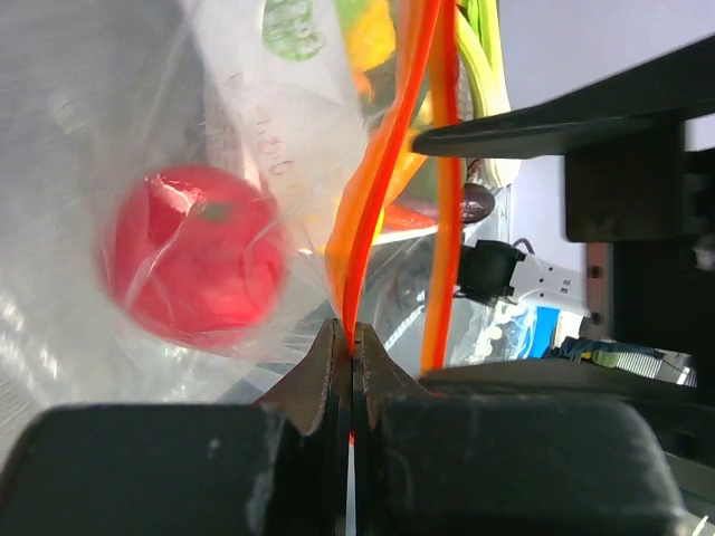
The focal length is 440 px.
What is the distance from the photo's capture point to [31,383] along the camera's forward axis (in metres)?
0.29

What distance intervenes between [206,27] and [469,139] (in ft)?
0.84

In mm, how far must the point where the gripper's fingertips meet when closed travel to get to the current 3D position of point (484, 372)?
55

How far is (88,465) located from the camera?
0.03 meters

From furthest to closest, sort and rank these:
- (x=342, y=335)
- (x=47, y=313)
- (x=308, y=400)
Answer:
(x=47, y=313)
(x=342, y=335)
(x=308, y=400)

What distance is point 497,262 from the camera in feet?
1.93

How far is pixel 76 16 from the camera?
25.2 cm

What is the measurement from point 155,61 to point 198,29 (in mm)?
41

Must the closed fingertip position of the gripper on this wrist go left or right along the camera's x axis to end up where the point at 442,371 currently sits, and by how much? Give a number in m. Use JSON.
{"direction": "right", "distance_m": 0.035}

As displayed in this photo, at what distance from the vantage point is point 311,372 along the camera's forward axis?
3.72 inches

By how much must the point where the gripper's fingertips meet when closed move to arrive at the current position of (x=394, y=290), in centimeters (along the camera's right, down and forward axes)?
(5.5, 1.1, 47.7)

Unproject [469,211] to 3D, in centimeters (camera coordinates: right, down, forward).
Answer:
(12.3, -6.5, 48.6)

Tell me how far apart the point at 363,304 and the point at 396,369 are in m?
0.48

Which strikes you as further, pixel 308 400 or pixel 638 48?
pixel 638 48

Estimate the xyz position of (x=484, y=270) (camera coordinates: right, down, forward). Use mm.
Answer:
(170, 0, 595)

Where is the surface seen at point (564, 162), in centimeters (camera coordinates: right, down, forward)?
(9.0, -4.7, 18.9)

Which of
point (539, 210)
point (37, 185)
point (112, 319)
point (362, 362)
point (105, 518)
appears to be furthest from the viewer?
point (539, 210)

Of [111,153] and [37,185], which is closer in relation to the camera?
[37,185]

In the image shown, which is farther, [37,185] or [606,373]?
[37,185]

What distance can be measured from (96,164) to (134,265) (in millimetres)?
72

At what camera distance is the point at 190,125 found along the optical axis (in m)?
0.32

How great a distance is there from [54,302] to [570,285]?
1.723 ft

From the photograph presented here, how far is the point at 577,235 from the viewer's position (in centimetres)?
18.8

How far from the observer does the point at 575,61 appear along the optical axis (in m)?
0.68

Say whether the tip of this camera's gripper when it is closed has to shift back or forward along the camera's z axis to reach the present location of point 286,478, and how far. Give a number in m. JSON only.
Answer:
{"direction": "back", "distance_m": 0.108}

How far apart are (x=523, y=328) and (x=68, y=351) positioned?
894mm

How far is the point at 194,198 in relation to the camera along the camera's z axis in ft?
1.08
